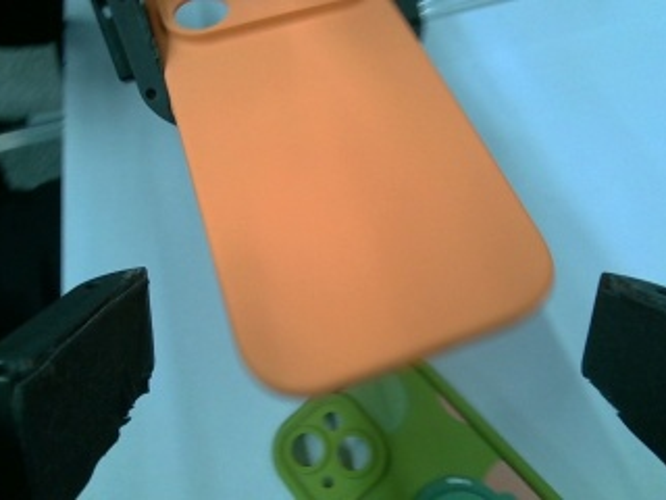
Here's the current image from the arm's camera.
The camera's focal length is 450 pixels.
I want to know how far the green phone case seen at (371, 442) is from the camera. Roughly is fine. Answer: 18 centimeters
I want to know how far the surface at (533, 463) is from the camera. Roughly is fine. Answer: 18 centimeters
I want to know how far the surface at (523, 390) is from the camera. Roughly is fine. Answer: 20 centimeters
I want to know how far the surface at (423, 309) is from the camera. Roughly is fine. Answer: 11 centimeters
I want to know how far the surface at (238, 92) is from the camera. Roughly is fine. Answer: 15 centimeters
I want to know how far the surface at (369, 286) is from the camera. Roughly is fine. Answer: 11 centimeters
